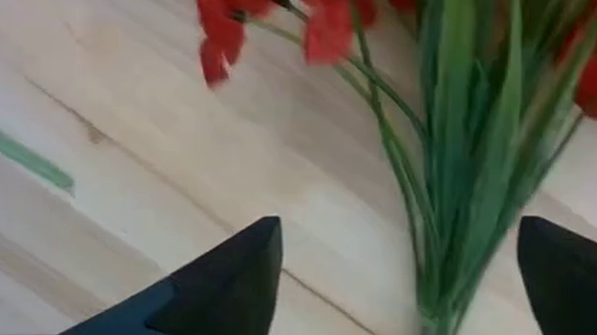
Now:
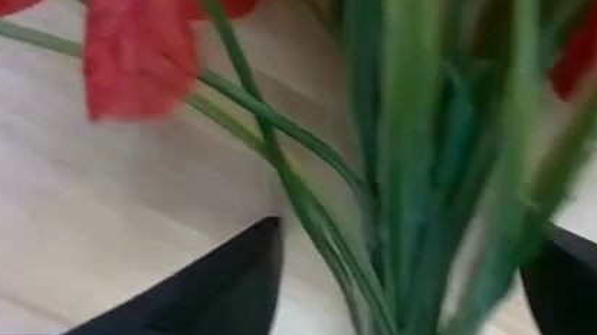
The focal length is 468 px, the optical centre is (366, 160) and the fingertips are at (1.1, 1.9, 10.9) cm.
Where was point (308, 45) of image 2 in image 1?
[402, 45]
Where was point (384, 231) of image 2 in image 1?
[434, 165]
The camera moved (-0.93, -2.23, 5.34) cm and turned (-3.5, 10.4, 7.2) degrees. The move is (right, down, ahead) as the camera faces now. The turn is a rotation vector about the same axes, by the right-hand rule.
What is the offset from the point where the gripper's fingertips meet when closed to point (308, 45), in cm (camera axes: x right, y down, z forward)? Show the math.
Same point in image 1: (402, 45)
Lens distortion: small
Corrected for the turn = (402, 45) rotated by (3.5, -10.4, -7.2) degrees = (300, 15)
Disparity in y = 15 − 45 = -30 px
Pixels from centre = 15 − 160 = -145 px
Depth = (focal length × move down − pixels from centre × move ahead) ÷ disparity = (468 × (-2.23) − (-145) × 5.34) ÷ (-30) = (-1043.64 − (-774.3)) ÷ (-30) = -269.34 ÷ (-30) = 9.0 cm
Right of the camera = (x − centre x) × depth ÷ focal length = (308 − 366) × 9.0 ÷ 468 = -1.1 cm
Down from the camera = (y − centre y) × depth ÷ focal length = (45 − 160) × 9.0 ÷ 468 = -2.2 cm
Offset = (right, down, depth) − fingertips = (-1.1, -2.2, 9.0) − (1.1, 1.9, 10.9) = (-2.2, -4.1, -1.9) cm
Would closing now pinch that exact spot? no
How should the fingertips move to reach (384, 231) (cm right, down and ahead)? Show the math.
Same point in image 1: (434, 165)
Lens distortion: small
Corrected for the turn = (434, 165) rotated by (3.5, -10.4, -7.2) degrees = (347, 133)
Disparity in y = 133 − 231 = -98 px
Pixels from centre = 133 − 160 = -27 px
Depth = (focal length × move down − pixels from centre × move ahead) ÷ disparity = (468 × (-2.23) − (-27) × 5.34) ÷ (-98) = (-1043.64 − (-144.18)) ÷ (-98) = -899.46 ÷ (-98) = 9.2 cm
Right of the camera = (x − centre x) × depth ÷ focal length = (384 − 366) × 9.2 ÷ 468 = 0.4 cm
Down from the camera = (y − centre y) × depth ÷ focal length = (231 − 160) × 9.2 ÷ 468 = 1.4 cm
Offset = (right, down, depth) − fingertips = (0.4, 1.4, 9.2) − (1.1, 1.9, 10.9) = (-0.7, -0.5, -1.7) cm
Would closing now pinch that exact spot? maybe
